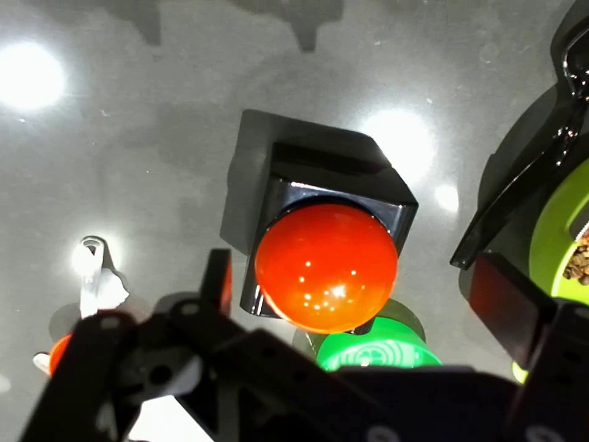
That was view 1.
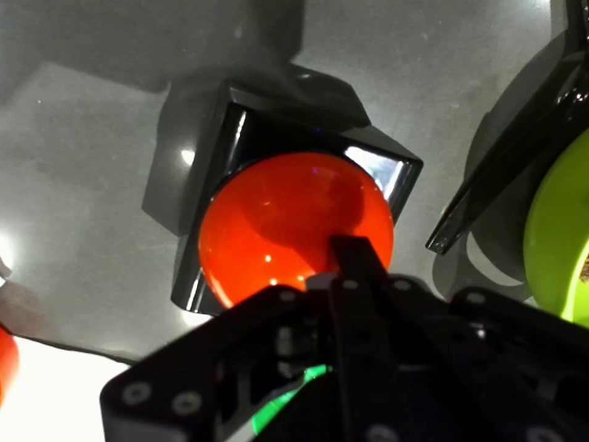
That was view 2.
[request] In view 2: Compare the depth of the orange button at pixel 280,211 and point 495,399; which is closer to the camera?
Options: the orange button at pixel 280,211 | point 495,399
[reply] point 495,399
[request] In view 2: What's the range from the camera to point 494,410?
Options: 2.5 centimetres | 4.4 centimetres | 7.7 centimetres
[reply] 7.7 centimetres
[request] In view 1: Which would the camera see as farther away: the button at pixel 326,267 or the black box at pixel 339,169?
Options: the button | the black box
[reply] the black box
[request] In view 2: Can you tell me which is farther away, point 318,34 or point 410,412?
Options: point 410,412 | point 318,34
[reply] point 318,34
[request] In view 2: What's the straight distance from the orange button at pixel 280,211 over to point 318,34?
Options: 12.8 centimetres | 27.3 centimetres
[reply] 12.8 centimetres
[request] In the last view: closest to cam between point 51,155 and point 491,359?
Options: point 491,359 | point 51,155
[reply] point 491,359
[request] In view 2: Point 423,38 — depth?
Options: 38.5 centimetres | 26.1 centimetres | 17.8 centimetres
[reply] 26.1 centimetres
